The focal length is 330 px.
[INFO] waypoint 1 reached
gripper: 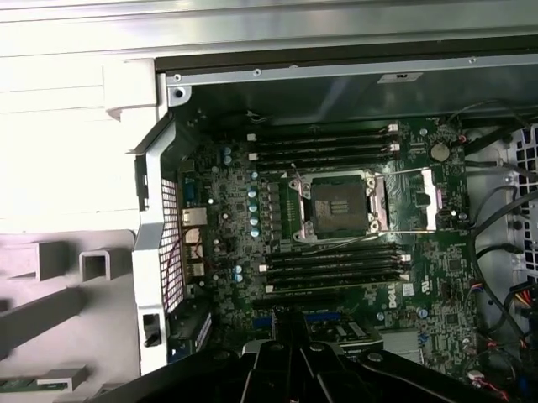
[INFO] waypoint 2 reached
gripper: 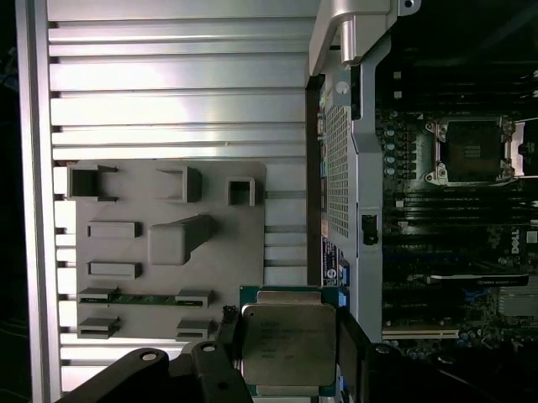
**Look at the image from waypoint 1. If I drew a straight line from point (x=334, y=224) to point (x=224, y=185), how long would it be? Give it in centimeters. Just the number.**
12.4

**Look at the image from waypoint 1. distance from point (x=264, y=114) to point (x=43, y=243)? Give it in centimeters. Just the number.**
25.5

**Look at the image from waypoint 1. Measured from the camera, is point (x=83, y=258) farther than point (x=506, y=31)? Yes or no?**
no

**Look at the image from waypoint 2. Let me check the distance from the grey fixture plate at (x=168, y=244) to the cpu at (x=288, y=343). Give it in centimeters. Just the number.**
12.9

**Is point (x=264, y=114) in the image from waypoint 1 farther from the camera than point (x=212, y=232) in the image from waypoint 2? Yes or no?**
no

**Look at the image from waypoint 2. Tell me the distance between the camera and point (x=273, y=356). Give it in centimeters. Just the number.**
14.8

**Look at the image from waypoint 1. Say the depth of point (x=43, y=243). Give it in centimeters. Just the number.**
33.1

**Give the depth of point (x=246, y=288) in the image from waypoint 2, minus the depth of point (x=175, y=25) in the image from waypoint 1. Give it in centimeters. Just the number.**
-22.5

